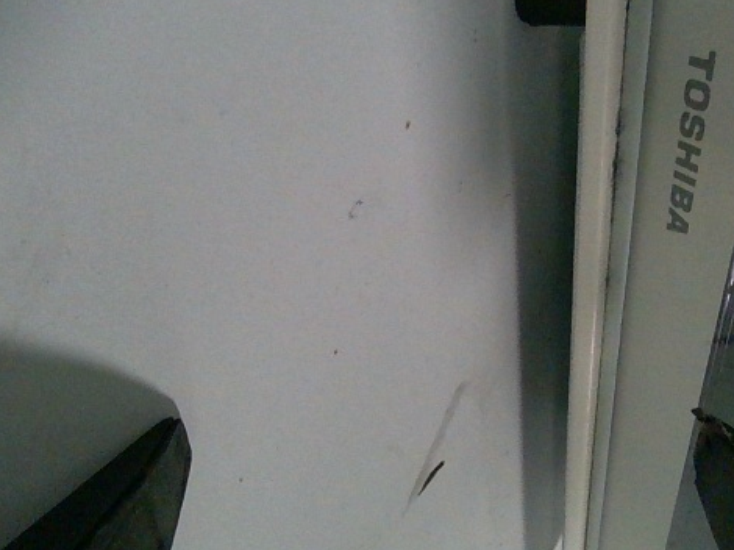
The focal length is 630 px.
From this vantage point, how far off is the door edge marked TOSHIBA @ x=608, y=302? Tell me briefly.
It's about 168 millimeters away.
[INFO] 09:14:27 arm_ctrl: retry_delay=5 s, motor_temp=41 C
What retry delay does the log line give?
The log line gives a retry delay of 5 s.
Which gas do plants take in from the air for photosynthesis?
Carbon dioxide
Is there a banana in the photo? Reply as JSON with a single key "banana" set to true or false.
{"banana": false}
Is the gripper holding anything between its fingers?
No, the gripper's fingers are apart with nothing held between them.
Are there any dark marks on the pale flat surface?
Yes, there are a few small dark marks on it.
